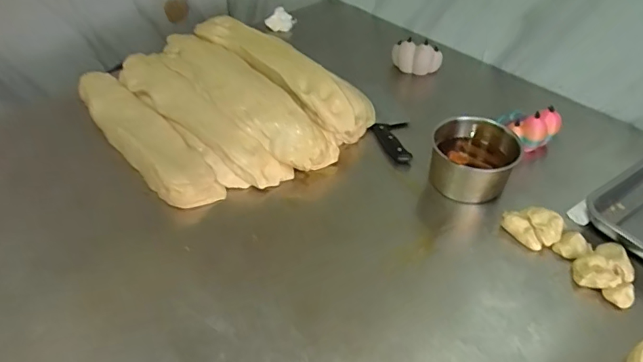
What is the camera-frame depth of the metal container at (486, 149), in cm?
88.9
